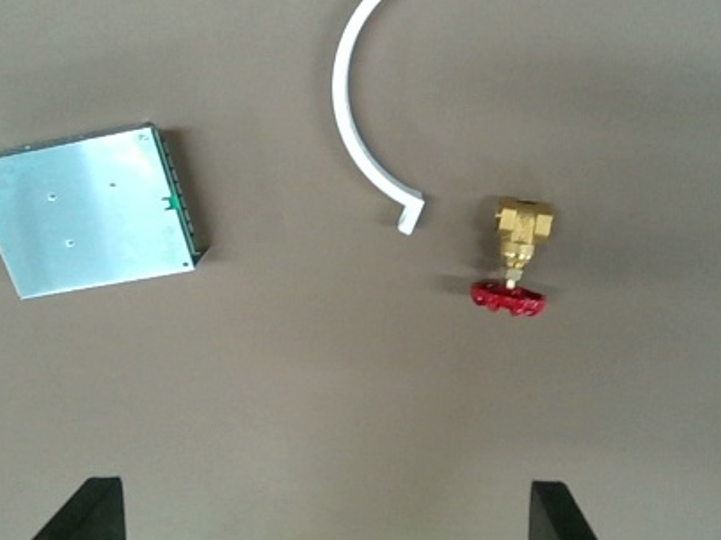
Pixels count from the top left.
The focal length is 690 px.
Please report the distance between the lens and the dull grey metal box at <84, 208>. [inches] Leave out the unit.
17.7

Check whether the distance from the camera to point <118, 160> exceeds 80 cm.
nope

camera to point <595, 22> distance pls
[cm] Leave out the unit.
42.1

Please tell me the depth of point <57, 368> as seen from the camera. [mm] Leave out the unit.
546

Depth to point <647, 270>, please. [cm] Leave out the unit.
48.4

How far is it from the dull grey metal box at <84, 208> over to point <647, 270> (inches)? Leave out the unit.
15.2

